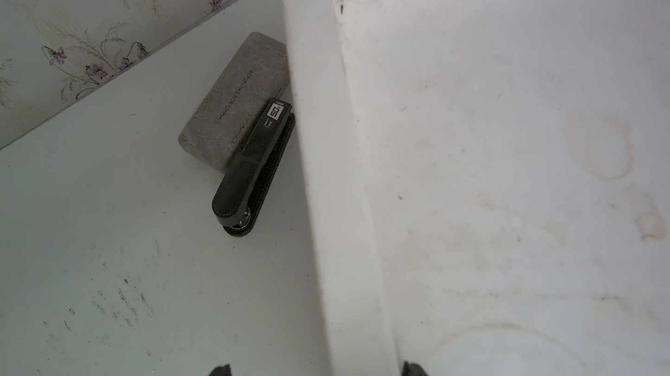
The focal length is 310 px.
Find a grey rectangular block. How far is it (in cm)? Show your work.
Location: (253, 80)
Edges: (214, 83), (258, 113)
Span in the image = sqrt((258 - 214)^2 + (113 - 83)^2) = 53 px
Actual span: about 6.4 cm
Depth = focal length * actual span / span in the image = 310 * 6.4 / 53 = 37.4 cm
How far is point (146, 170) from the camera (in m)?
0.377
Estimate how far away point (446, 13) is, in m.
0.125
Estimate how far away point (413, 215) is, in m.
0.108
